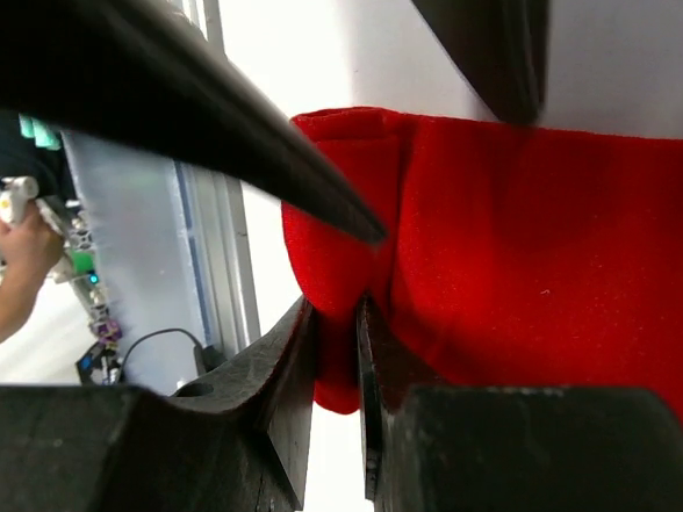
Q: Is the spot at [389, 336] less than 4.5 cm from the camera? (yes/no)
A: No
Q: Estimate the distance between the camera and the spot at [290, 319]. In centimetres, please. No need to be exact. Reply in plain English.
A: The range from the camera to the spot at [290, 319] is 12 cm.
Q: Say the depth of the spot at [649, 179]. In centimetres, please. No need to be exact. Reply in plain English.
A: The spot at [649, 179] lies at roughly 9 cm from the camera.
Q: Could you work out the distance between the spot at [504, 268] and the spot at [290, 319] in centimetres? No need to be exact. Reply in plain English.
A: The straight-line distance between the spot at [504, 268] and the spot at [290, 319] is 6 cm.
